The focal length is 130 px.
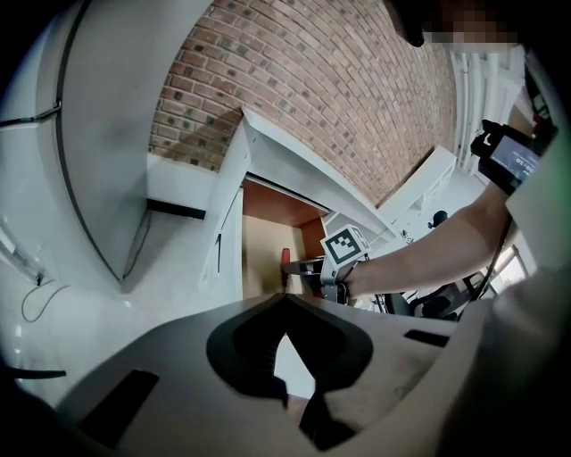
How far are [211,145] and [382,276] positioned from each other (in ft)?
2.84

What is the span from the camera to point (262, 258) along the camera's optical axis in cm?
35.7

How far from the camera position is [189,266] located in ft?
2.18

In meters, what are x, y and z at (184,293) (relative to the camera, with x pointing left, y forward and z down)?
(0.534, 0.578, 0.342)

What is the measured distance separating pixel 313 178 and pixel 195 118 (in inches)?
26.21

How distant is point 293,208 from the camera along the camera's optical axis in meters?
0.38

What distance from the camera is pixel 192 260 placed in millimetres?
693

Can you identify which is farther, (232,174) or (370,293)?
(232,174)

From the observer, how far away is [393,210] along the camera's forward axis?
137.5 cm

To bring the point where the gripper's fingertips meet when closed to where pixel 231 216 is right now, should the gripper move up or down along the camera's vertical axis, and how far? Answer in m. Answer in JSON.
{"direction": "up", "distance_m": 0.080}

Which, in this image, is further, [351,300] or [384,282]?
[351,300]

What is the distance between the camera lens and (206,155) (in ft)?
2.05

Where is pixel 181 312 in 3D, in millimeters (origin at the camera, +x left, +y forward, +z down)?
(529, 523, 431)

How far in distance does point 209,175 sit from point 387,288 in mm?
886

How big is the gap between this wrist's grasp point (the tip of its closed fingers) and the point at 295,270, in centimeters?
19.8

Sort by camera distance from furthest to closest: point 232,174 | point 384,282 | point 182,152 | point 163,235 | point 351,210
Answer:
point 163,235, point 182,152, point 351,210, point 232,174, point 384,282

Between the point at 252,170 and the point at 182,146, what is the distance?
639 mm

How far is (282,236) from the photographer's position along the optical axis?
0.44 meters

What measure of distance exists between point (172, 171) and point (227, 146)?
0.34 m

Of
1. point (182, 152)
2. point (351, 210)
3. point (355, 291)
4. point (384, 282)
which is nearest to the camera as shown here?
point (384, 282)

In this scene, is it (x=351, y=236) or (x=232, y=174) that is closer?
(x=351, y=236)

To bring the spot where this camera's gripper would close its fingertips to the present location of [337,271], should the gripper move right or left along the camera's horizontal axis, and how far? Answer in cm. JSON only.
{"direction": "right", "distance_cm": 9.0}

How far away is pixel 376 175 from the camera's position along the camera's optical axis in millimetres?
1146

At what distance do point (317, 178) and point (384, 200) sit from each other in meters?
1.80

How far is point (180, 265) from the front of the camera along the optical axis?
25.02 inches

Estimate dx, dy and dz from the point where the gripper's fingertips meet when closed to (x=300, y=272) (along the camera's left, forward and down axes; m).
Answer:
(-0.026, 0.184, 0.045)

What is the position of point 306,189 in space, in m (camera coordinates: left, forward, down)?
(-0.051, 0.308, -0.092)
